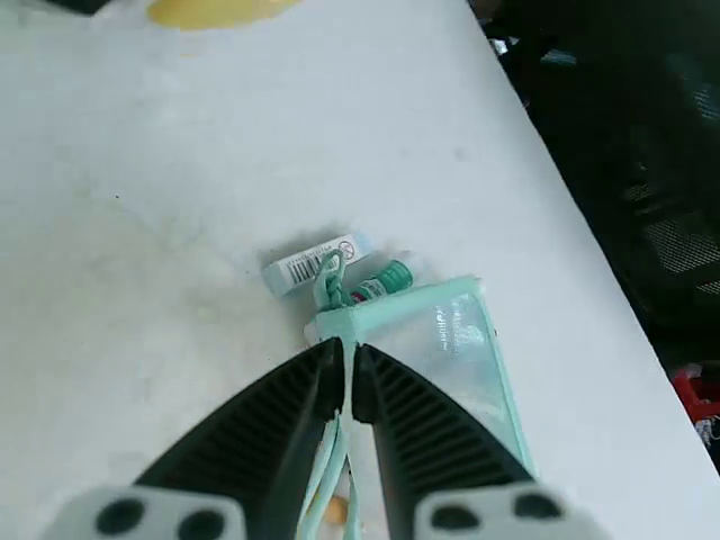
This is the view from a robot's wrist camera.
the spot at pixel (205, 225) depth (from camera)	261 mm
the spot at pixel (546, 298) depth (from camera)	422 mm
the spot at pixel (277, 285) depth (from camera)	266 mm
